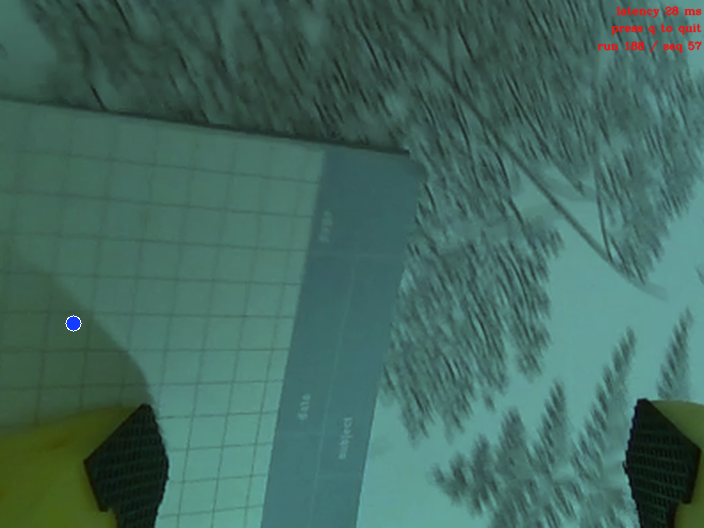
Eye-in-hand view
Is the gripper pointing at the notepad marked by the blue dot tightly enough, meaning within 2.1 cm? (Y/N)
N
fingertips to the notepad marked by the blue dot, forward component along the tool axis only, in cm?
1.0 cm
